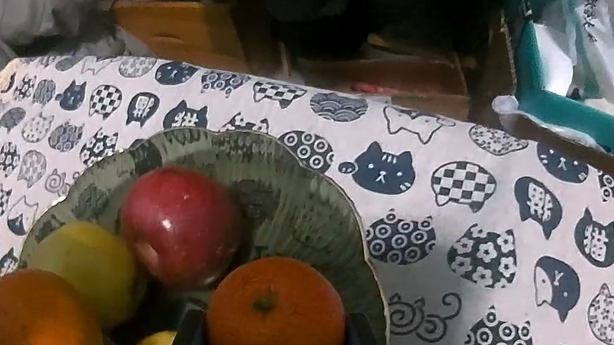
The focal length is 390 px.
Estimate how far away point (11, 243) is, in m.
0.295
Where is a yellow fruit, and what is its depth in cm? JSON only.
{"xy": [86, 254], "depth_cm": 20.3}
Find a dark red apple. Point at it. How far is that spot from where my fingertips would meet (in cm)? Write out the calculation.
Where the fingertips would meet: at (277, 333), depth ≈ 12.9 cm
Dark red apple: at (180, 220), depth ≈ 19.3 cm
Forward = object depth − fingertip depth = 19.3 − 12.9 = 6.4 cm
Right of the fingertips ≈ -4.8 cm
Down from the fingertips ≈ -3.9 cm
Straight-line distance = √(forward² + right² + down²) = √(6.4² + (-4.8)² + (-3.9)²) = 8.9 cm
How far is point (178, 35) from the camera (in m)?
0.717
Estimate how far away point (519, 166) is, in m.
0.198
